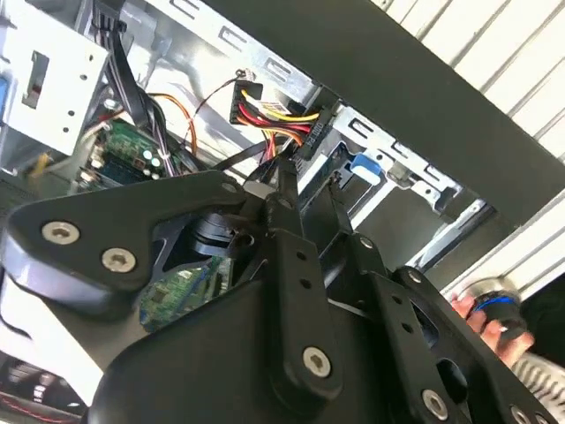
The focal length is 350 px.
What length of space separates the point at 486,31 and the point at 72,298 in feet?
1.185

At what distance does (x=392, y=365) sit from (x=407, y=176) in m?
0.143

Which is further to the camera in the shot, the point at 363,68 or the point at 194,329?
the point at 363,68

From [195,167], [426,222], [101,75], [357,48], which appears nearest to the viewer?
[357,48]

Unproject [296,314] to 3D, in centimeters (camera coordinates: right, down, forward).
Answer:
(0.3, 2.1, 7.1)

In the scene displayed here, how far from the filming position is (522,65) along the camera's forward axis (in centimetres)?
31.1

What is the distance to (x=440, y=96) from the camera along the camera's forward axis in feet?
0.497

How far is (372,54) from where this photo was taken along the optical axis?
0.144 m

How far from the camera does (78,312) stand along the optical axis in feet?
0.208

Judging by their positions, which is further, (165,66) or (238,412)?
(165,66)

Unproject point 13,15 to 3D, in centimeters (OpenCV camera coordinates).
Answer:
(-11.5, -8.4, 14.9)

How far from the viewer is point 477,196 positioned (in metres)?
0.178

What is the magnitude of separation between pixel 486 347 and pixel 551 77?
0.330 m

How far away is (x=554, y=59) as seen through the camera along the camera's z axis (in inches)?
12.09

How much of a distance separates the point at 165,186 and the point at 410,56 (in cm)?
11.3

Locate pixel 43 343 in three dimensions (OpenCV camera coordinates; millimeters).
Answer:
(-44, 24, 64)

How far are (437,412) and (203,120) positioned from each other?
1.043 ft

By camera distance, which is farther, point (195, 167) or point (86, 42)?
point (195, 167)

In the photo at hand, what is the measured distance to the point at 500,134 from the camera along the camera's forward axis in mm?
160

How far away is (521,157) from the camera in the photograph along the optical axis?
0.166 m

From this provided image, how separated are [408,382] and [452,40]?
1.059ft

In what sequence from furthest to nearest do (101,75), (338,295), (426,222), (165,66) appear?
1. (165,66)
2. (426,222)
3. (101,75)
4. (338,295)

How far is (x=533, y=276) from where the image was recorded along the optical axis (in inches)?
17.12
